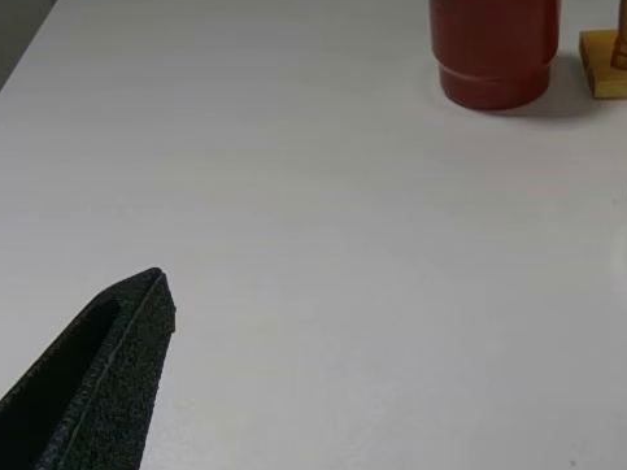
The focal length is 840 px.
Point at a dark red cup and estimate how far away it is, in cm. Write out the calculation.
Location: (499, 55)
Edges: (430, 11), (558, 11)
Size in the image = 558 - 430 = 128 px
Physical size ≈ 7.3 cm
Distance from the camera = focal length · physical size / size in the image = 840 · 7.3 / 128 = 47.9 cm
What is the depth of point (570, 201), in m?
0.439
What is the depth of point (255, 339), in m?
0.386
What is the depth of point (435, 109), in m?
0.505
